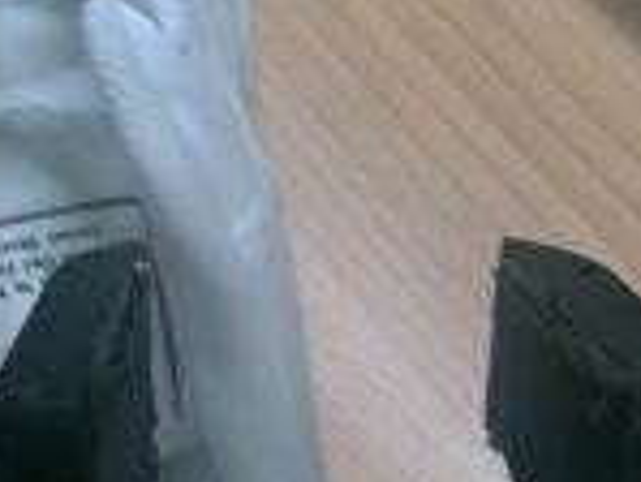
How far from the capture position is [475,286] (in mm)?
218

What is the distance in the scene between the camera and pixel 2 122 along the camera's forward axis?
6.08 inches

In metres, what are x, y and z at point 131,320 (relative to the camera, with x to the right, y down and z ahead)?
(-0.018, 0.008, 0.089)

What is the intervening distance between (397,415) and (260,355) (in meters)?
0.088

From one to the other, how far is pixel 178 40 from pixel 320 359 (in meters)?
0.098

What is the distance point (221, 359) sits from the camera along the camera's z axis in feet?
0.407

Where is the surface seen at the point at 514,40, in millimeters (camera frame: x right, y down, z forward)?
(49, -51, 247)

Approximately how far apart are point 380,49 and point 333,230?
5.3 centimetres

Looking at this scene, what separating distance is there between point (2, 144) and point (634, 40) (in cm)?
16.7

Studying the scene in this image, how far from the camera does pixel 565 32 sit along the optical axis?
0.249m

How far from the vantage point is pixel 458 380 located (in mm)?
209

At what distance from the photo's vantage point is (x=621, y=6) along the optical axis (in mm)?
253

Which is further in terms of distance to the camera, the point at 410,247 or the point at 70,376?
the point at 410,247

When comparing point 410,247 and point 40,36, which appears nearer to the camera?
point 40,36

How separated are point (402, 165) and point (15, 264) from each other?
0.108 m

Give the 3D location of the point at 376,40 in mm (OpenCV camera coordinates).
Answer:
(14, -52, 245)

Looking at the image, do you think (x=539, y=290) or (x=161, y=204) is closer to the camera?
(x=539, y=290)

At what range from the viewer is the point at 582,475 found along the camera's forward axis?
0.085 meters

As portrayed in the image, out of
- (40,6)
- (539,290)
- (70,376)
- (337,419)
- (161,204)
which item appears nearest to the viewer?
(70,376)

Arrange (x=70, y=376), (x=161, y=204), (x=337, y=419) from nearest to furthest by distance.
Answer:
(x=70, y=376) → (x=161, y=204) → (x=337, y=419)

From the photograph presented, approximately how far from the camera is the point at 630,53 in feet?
0.808

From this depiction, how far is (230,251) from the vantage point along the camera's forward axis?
0.404 feet
